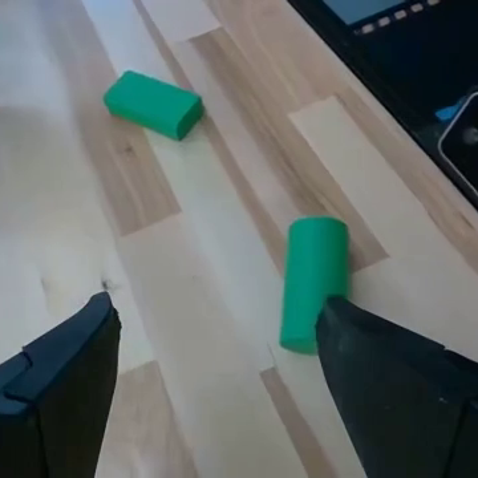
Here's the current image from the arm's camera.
Operator: With the gripper opened to 1.3 centimetres, will the green rectangular block near (144,100) fit between the fingers?
Robot: No
Operator: What's the biggest dimension of the green rectangular block near (144,100)? Round it. Write numbers in words.
Robot: Six centimetres
Operator: What's the depth to the cylinder near (319,234)? Round it. Write numbers in words.
Robot: Twenty centimetres
Operator: Taking depth into account, what's the distance between the cylinder near (319,234) and the green rectangular block near (144,100)? Round it. Write numbers in words.
Robot: Fifteen centimetres
